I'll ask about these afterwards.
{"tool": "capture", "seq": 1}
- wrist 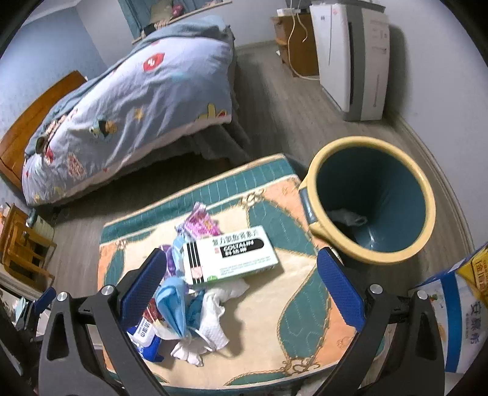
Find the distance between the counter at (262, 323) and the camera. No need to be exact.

The range from the camera to the counter at (262, 323) is 9 inches.

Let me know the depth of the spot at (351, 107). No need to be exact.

Looking through the camera, the spot at (351, 107) is about 26 inches away.

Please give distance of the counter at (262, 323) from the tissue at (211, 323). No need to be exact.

In the real scene, the counter at (262, 323) and the tissue at (211, 323) are separated by 3 inches, point to point.

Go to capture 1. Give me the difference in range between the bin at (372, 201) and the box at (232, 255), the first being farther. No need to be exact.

The extra depth of the bin at (372, 201) over the box at (232, 255) is 6 inches.

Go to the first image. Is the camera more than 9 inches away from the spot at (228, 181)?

Yes

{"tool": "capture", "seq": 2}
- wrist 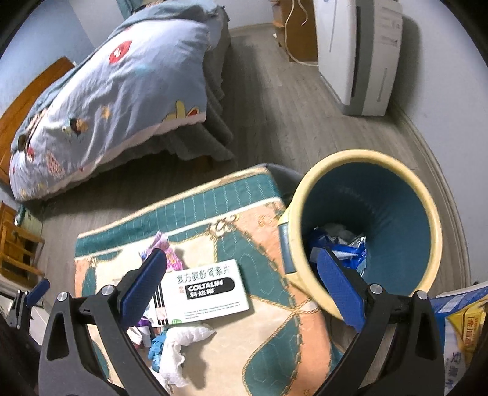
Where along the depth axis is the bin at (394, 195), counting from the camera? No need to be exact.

In this image, the depth of the bin at (394, 195) is roughly 10 inches.

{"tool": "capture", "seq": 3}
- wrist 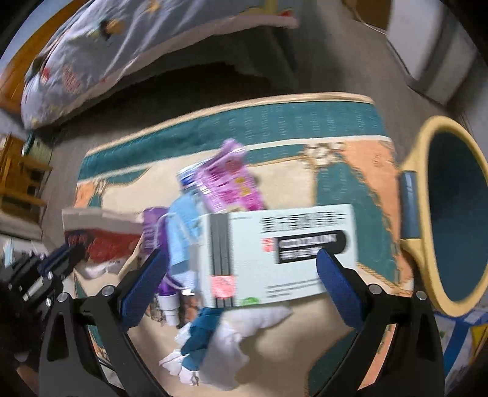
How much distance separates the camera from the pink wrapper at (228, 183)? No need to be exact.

The z-distance from the camera to the pink wrapper at (228, 183) is 7 inches.

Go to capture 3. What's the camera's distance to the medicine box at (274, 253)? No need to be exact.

Measured from the camera, the medicine box at (274, 253) is 5 inches away.

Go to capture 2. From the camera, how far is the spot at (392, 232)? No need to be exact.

Measured from the camera, the spot at (392, 232) is 11 inches away.

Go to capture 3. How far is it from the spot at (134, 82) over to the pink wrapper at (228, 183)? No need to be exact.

The distance separating the spot at (134, 82) and the pink wrapper at (228, 183) is roughly 23 inches.

